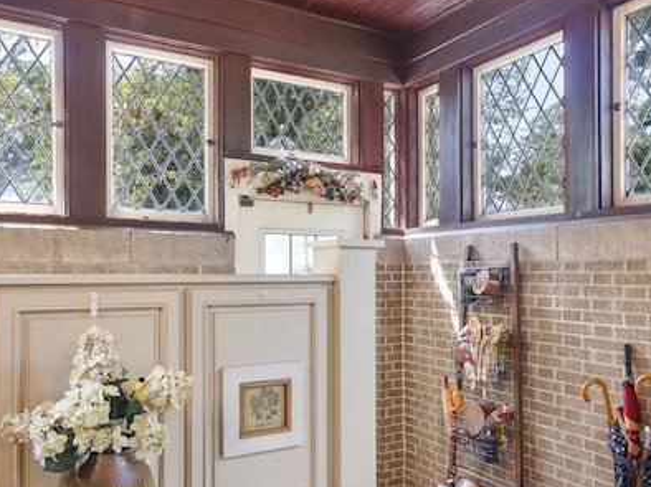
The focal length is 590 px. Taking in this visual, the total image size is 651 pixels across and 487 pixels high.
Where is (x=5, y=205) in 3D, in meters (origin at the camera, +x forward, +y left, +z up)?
(3.03, 1.62, 0.19)

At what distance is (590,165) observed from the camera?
2963mm

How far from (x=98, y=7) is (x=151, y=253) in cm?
135

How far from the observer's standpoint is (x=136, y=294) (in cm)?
158

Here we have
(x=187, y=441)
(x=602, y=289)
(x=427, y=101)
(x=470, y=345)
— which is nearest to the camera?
(x=187, y=441)

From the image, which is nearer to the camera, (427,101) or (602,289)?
(602,289)

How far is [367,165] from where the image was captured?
414 cm

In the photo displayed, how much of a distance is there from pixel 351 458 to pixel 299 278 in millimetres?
595

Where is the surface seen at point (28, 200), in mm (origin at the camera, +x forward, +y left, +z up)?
(3102, 1538, 220)

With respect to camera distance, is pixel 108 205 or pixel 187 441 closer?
pixel 187 441

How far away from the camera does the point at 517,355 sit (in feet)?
10.6

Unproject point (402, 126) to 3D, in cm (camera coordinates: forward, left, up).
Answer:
(436, -56, 85)

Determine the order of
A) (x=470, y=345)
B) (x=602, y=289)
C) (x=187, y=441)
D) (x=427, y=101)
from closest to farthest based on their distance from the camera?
(x=187, y=441), (x=602, y=289), (x=470, y=345), (x=427, y=101)

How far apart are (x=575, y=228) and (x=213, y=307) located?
2089mm

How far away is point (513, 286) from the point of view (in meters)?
3.28

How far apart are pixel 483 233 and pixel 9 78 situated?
2722mm

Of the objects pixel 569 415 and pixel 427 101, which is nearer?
pixel 569 415

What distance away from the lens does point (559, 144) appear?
323cm

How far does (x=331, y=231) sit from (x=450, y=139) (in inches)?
38.9

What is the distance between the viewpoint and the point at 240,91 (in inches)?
145

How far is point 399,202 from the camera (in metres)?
4.32

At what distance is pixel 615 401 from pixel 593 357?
0.23 meters

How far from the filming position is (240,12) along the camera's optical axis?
3.67 meters
